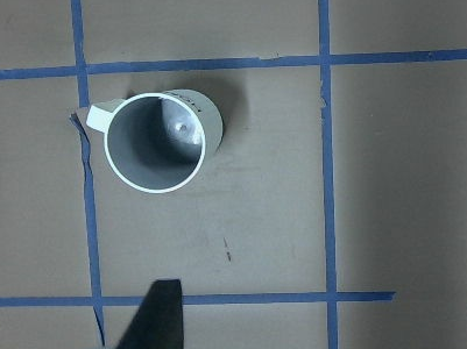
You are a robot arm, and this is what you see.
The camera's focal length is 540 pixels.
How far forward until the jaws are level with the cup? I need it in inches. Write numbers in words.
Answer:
fifteen inches
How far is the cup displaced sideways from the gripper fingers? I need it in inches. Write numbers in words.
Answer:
left by six inches
